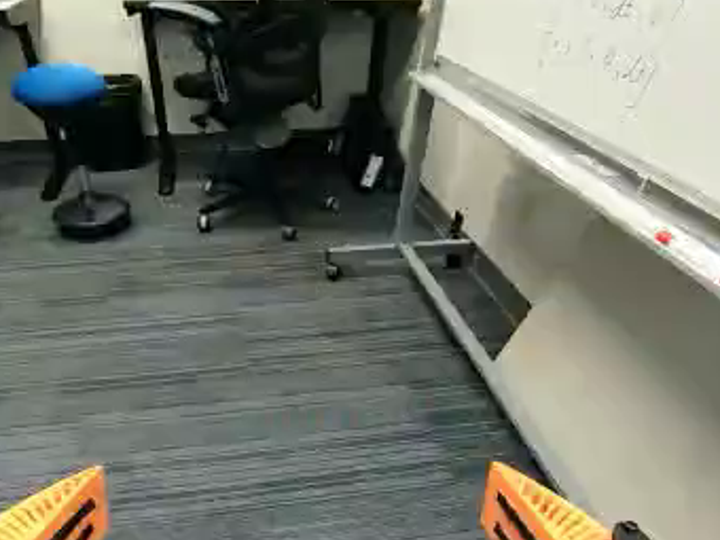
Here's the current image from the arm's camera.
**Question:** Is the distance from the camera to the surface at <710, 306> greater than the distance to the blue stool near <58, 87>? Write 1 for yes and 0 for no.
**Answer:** 0

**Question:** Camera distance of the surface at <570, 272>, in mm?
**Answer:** 1300 millimetres

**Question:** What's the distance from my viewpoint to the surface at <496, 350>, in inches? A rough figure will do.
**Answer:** 63 inches

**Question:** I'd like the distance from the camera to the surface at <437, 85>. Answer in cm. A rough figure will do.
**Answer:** 152 centimetres

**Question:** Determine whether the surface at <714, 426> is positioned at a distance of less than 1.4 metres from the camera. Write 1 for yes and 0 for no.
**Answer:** 1

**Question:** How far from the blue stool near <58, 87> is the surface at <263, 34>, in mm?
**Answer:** 713 millimetres

